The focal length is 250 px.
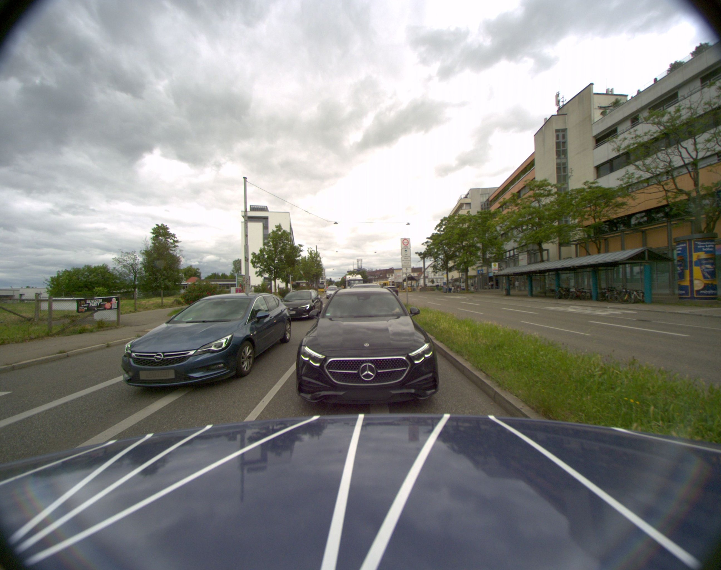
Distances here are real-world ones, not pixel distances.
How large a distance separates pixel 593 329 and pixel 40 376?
15972 millimetres

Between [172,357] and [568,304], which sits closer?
[172,357]

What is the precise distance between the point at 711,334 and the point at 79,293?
58839 mm

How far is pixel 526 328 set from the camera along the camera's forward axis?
32.0ft

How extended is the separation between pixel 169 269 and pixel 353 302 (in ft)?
184

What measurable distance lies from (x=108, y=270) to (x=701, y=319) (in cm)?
6256

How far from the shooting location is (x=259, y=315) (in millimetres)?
5655

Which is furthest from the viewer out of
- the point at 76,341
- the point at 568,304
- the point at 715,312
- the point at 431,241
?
the point at 431,241

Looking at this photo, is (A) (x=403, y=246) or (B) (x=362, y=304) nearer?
(B) (x=362, y=304)

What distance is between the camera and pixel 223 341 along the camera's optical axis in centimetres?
410

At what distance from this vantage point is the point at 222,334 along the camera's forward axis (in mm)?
4250

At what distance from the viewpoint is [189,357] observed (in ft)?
12.1

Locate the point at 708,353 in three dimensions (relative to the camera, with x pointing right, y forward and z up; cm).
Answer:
(850, 621, -160)

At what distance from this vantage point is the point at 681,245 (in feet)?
50.1

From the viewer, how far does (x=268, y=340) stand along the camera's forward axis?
18.2 feet

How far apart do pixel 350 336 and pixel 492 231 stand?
38302 millimetres

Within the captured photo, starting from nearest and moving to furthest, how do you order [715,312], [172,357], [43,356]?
1. [172,357]
2. [43,356]
3. [715,312]

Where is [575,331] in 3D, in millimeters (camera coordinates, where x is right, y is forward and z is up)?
(7616, 9008, -1568)

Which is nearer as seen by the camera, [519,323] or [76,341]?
[76,341]

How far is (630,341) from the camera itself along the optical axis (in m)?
7.63

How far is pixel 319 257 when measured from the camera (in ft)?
181

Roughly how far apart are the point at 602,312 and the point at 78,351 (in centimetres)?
2322

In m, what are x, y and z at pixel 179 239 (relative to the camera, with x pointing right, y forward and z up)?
(-40.29, 55.89, 10.56)
